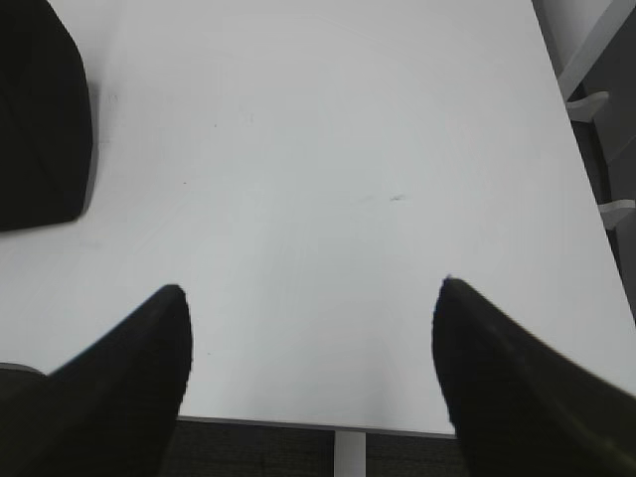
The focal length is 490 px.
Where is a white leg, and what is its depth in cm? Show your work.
Location: (348, 458)
Opposite edges: (334, 453), (365, 453)
Size in pixels = 365 - 334 = 31 px
Physical size ≈ 5.8 cm
Distance = focal length × physical size / size in pixels = 490 × 5.8 / 31 = 91.7 cm
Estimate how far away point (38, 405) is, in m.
0.070
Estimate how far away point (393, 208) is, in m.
0.381
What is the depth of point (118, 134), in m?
0.394
